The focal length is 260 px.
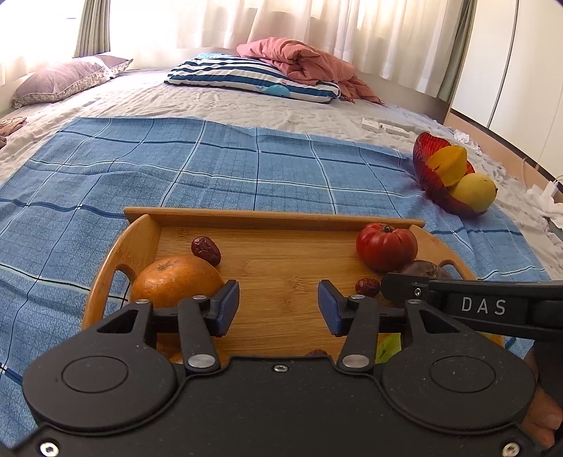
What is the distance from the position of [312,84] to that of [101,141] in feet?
2.674

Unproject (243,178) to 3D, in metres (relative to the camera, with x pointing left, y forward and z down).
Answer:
(0.052, 0.369, -0.061)

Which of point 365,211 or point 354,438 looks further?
point 365,211

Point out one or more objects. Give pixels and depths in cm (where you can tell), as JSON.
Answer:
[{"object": "red tomato", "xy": [386, 246], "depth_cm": 24.3}, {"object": "wooden tray", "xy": [274, 215], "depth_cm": 28.4}, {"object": "pink blanket", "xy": [299, 60], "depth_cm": 89.4}, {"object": "dark tomato", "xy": [424, 269]}, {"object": "red glass bowl", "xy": [428, 172]}]

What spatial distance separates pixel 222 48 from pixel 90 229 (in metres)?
1.416

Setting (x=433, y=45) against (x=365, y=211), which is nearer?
(x=365, y=211)

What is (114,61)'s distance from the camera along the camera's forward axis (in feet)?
3.375

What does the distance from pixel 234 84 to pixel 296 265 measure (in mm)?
879

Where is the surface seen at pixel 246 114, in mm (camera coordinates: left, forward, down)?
(91, 664, -287)

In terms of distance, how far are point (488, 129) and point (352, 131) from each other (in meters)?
1.033

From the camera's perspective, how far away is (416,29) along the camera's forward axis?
117.6 cm

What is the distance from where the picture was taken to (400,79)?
4.609ft

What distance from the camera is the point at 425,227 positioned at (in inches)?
14.48

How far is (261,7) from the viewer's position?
43.50 inches

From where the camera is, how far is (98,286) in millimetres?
152

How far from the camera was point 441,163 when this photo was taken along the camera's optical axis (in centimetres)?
45.3

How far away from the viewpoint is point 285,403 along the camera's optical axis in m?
0.046

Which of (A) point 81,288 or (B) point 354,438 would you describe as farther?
(A) point 81,288
